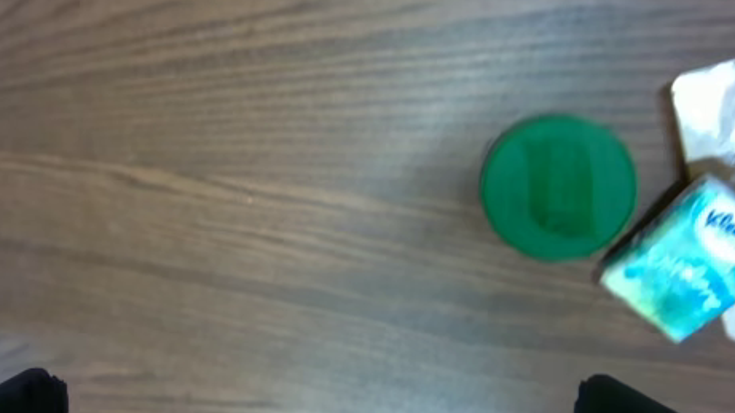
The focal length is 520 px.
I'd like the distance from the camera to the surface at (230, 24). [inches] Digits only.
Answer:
13.5
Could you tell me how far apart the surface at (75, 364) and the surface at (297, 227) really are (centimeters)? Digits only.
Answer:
23.5
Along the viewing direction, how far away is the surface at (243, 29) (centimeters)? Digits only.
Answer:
34.0
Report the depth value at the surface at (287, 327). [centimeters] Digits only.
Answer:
36.4
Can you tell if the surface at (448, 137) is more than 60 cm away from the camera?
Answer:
No.
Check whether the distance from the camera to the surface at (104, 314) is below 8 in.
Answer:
No.
